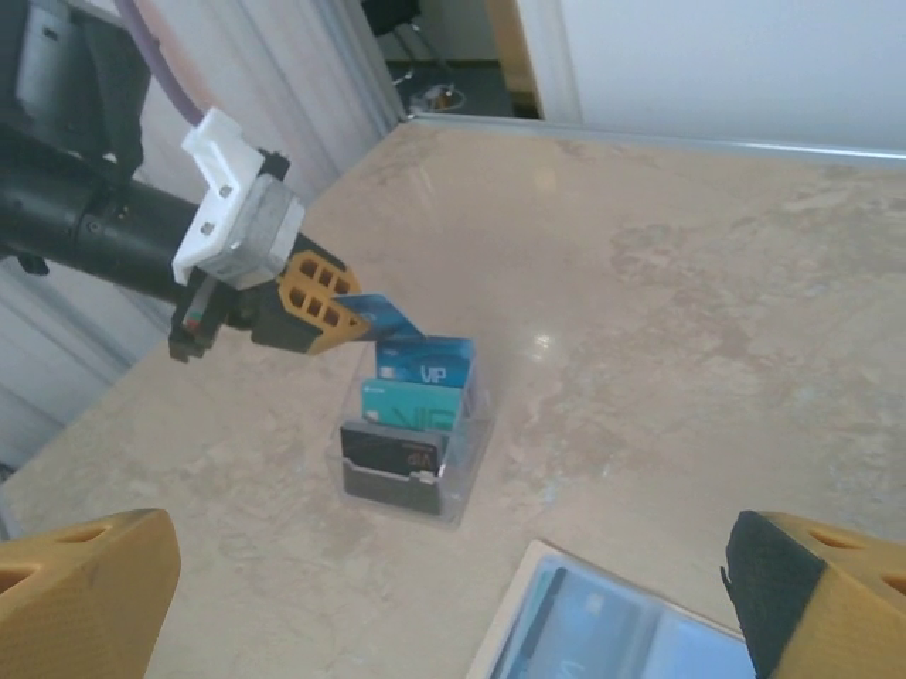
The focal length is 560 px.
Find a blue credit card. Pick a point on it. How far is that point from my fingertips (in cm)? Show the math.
Where the fingertips would meet: at (453, 537), depth ≈ 9.4 cm
Blue credit card: at (439, 361), depth ≈ 42.4 cm
Ahead = object depth - fingertip depth = 42.4 - 9.4 = 33.0 cm
Right of the fingertips ≈ -0.8 cm
Down from the fingertips ≈ -1.5 cm
Distance = sqrt(ahead^2 + right^2 + down^2) = sqrt(33.0^2 + (-0.8)^2 + (-1.5)^2) = 33.0 cm
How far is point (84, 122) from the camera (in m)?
0.26
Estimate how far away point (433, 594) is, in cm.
37.3
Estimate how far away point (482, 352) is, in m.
0.50
